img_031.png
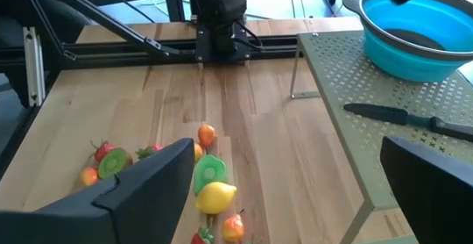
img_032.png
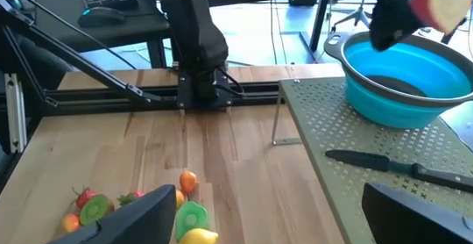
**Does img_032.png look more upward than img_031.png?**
Yes.

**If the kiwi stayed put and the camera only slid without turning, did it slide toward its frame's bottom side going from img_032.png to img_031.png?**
Yes.

